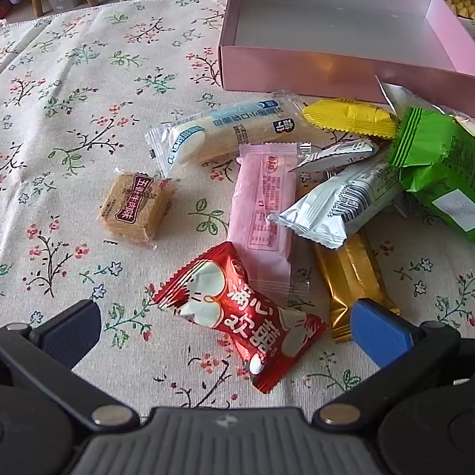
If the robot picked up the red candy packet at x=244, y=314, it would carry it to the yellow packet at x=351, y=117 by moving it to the right in the frame.
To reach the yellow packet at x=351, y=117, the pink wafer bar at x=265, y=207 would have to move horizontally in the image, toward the right.
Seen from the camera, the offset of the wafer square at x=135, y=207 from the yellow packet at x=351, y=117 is 13.1 centimeters left, 5.5 centimeters down and 1.1 centimeters forward.
